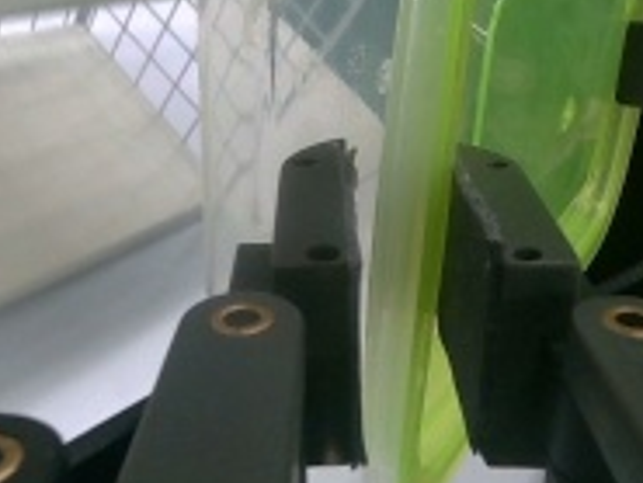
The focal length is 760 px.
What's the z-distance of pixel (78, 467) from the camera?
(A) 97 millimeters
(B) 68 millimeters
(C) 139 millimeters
(B) 68 millimeters
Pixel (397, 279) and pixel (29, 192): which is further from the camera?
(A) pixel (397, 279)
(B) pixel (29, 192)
(B) pixel (29, 192)
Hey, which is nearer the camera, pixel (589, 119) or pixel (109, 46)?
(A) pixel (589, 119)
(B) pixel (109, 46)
(A) pixel (589, 119)
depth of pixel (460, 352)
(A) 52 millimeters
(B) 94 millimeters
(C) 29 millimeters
(B) 94 millimeters
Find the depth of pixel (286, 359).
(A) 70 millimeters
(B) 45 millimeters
(A) 70 millimeters
